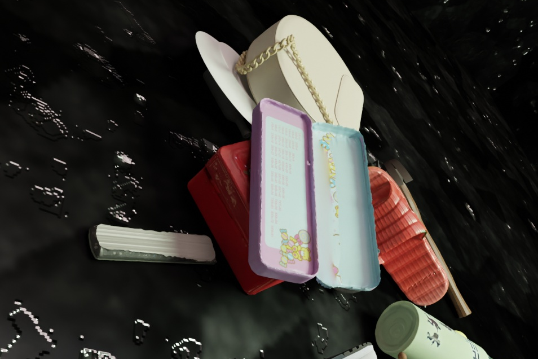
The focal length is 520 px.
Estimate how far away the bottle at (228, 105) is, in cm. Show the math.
Opposite edges: (202, 75), (250, 137)
Real span parallel to the image plane ≈ 11.1 cm
Apparent span = √((250 - 202)² + (137 - 75)²) = 78 px
Distance from the camera = focal length · real span / apparent span = 520 · 11.1 / 78 = 74.0 cm
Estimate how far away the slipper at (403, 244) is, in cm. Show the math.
Opposite edges: (369, 166), (431, 305)
Real span parallel to the image plane ≈ 23.7 cm
Apparent span = √((431 - 369)² + (305 - 166)²) = 152 px
Distance from the camera = focal length · real span / apparent span = 520 · 23.7 / 152 = 81.1 cm
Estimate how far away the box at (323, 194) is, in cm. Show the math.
Opposite edges: (294, 108), (294, 283)
Real span parallel to the image plane ≈ 19.3 cm
Apparent span = 283 - 108 = 175 px
Distance from the camera = focal length · real span / apparent span = 520 · 19.3 / 175 = 57.3 cm
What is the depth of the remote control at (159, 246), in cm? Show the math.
Opposite edges: (88, 241), (214, 250)
Real span parallel to the image plane ≈ 12.2 cm
Apparent span = √((214 - 88)² + (250 - 241)²) = 126 px
Distance from the camera = focal length · real span / apparent span = 520 · 12.2 / 126 = 50.3 cm
